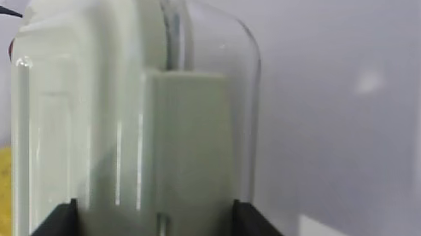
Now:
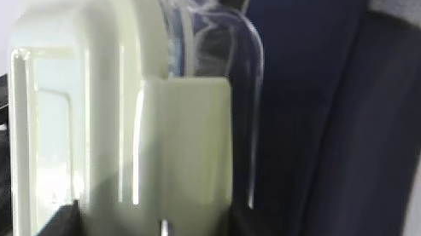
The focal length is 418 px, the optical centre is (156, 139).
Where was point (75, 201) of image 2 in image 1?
moved
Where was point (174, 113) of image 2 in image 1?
moved
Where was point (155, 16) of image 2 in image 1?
moved
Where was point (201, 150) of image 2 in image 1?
moved
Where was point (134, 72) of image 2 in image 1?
moved
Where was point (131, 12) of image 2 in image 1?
moved
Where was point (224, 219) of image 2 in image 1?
on the gripper
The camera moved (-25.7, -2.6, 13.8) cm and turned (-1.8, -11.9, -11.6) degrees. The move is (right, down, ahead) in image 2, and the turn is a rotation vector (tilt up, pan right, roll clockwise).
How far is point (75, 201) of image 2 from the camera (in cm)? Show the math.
Same point in image 1: it moved, so can't triangulate
Depth ~ 11.3 cm
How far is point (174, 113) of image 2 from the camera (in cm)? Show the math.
Same point in image 1: it moved, so can't triangulate
Depth ~ 9.7 cm
